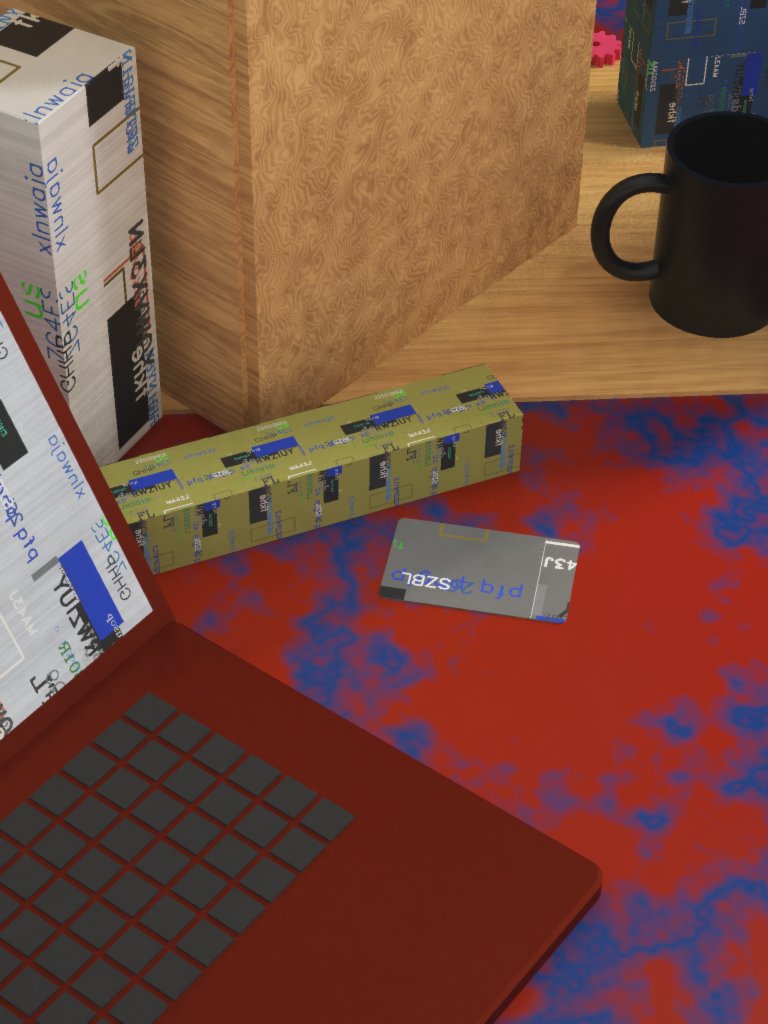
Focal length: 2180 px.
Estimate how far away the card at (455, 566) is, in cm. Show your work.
Real size ≈ 8.6 cm
Opposite edges: (388, 557), (572, 583)
Apparent size = sqrt((572 - 388)^2 + (583 - 557)^2) = 186 px
Distance = focal length * real size / apparent size = 2180 * 8.6 / 186 = 100.8 cm
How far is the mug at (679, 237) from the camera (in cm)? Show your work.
Real size ≈ 10.5 cm
Opposite edges: (679, 124), (679, 328)
Apparent size = 328 - 124 = 204 px
Distance = focal length * real size / apparent size = 2180 * 10.5 / 204 = 112.2 cm
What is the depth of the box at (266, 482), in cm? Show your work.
Real size ≈ 19.6 cm
Opposite edges: (126, 520), (522, 414)
Apparent size = sqrt((522 - 126)^2 + (520 - 414)^2) = 410 px
Distance = focal length * real size / apparent size = 2180 * 19.6 / 410 = 104.2 cm
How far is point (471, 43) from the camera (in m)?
1.039
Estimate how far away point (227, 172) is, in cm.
96.1
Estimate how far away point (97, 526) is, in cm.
93.4
